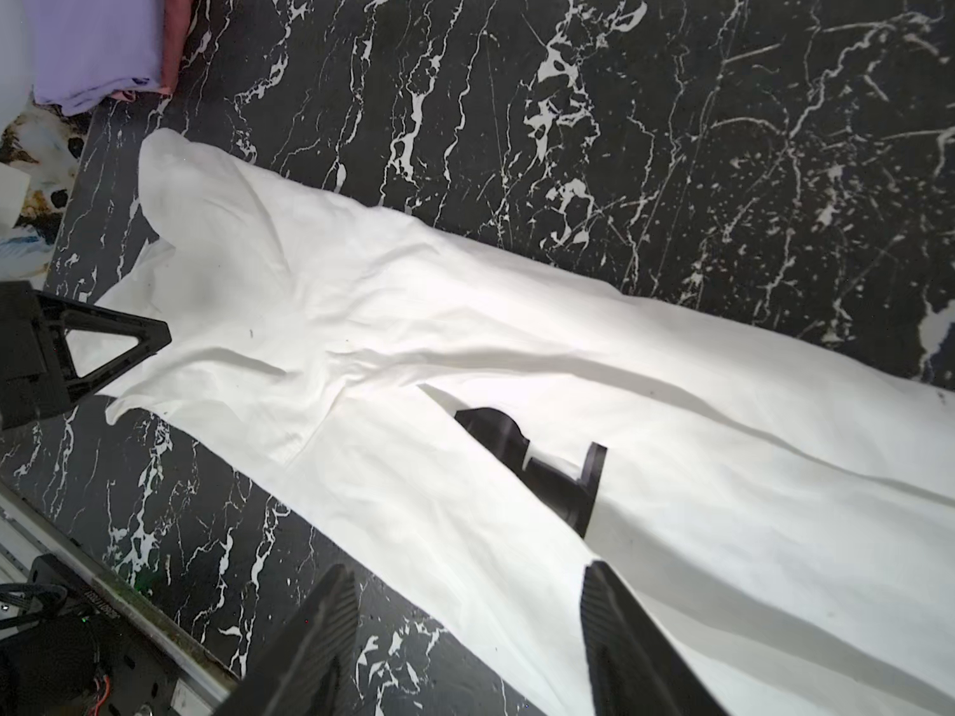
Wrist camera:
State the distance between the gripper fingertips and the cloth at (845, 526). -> 8.5 inches
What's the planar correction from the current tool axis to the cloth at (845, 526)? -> 7.2 inches right / 3.2 inches down
